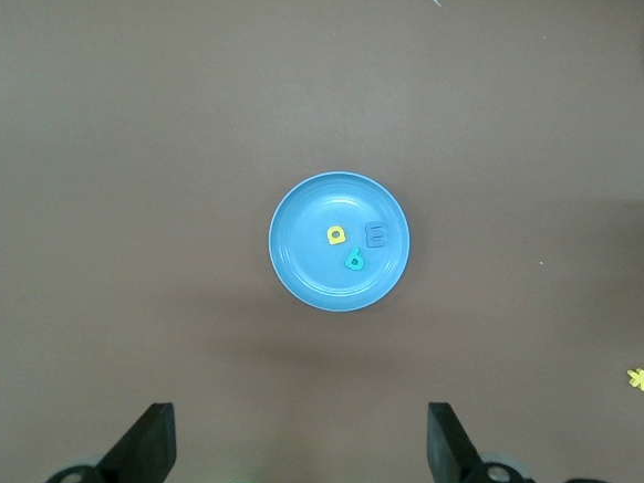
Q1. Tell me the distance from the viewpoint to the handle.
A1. The camera can't see the handle from here.

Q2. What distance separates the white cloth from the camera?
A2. There isn't a white cloth in this view.

